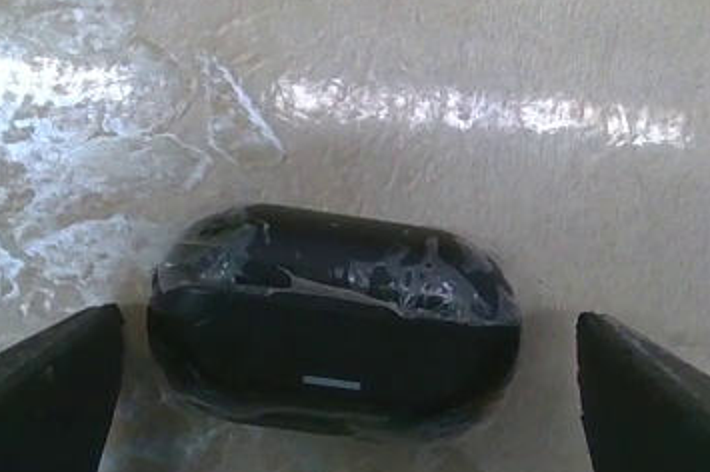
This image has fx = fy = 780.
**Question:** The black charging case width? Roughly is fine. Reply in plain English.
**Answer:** About 4 centimetres, judging by the image.

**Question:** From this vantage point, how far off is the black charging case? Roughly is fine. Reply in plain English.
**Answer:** It's roughly 13 centimetres from the lens.

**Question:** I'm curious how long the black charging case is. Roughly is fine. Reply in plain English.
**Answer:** I'd guess 6 centimetres.

